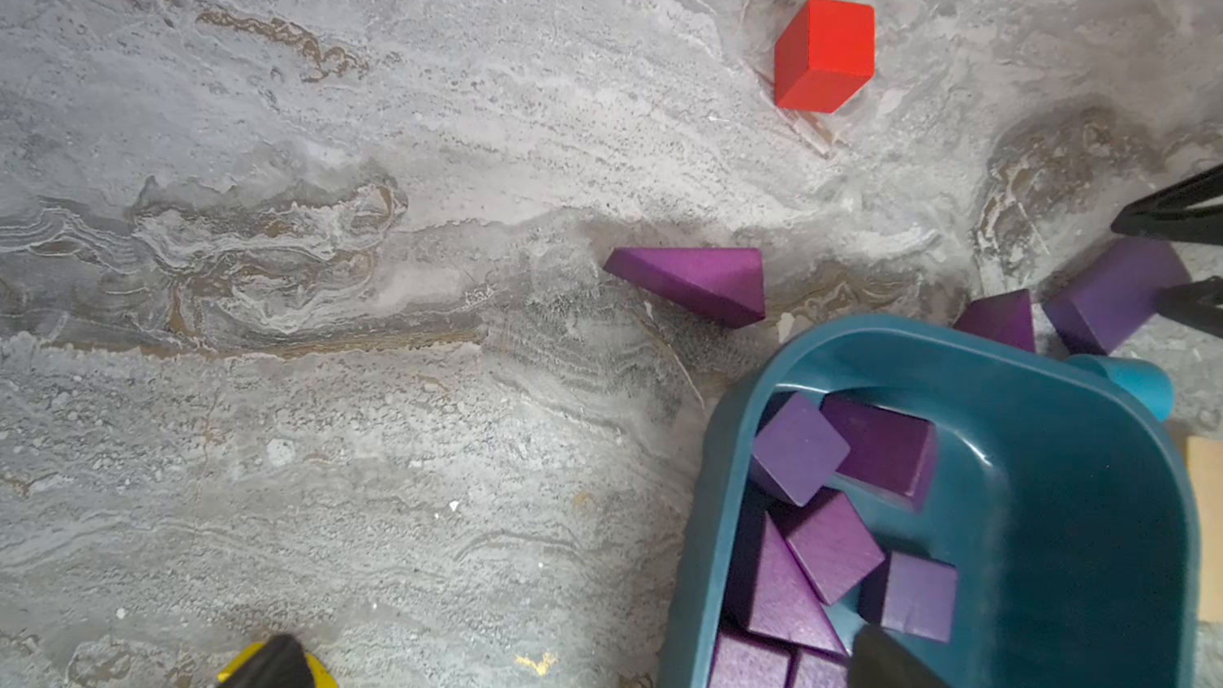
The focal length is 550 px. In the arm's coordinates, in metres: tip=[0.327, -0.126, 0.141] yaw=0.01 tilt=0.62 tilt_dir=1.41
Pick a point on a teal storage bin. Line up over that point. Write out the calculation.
Teal storage bin: at (1059, 514)
Going straight down, the gripper lands at: (541, 526)
Gap right in the picture ≈ 0.202 m
Gap up in the picture ≈ 0.004 m
Picture right, in the arm's axes = (cos(yaw), sin(yaw)) = (cos(0.01), sin(0.01)) = (1.000, 0.010)
Picture up, in the arm's axes = (-sin(yaw), cos(yaw)) = (-0.010, 1.000)
Move = gap right × picture right + gap up × picture up = 0.202 × (1.000, 0.010) + 0.004 × (-0.010, 1.000) = (0.202, 0.006) m
New position = tip + move = (0.327, -0.126) + (0.202, 0.006) = (0.529, -0.120) m
Distance to move = √(0.202² + 0.006²) = 0.202 m
Lined up before moving (within 0.02 m)? 0.202 ≥ 0.02, so no
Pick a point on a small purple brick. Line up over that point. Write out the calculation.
Small purple brick: at (1103, 305)
Going straight down, the gripper lands at: (541, 526)
Gap right in the picture ≈ 0.246 m
Gap up in the picture ≈ 0.086 m
Picture right, in the arm's axes = (cos(yaw), sin(yaw)) = (cos(0.01), sin(0.01)) = (1.000, 0.010)
Picture up, in the arm's axes = (-sin(yaw), cos(yaw)) = (-0.010, 1.000)
Move = gap right × picture right + gap up × picture up = 0.246 × (1.000, 0.010) + 0.086 × (-0.010, 1.000) = (0.245, 0.088) m
New position = tip + move = (0.327, -0.126) + (0.245, 0.088) = (0.572, -0.038) m
Distance to move = √(0.245² + 0.088²) = 0.260 m
Lined up before moving (within 0.02 m)? 0.260 ≥ 0.02, so no
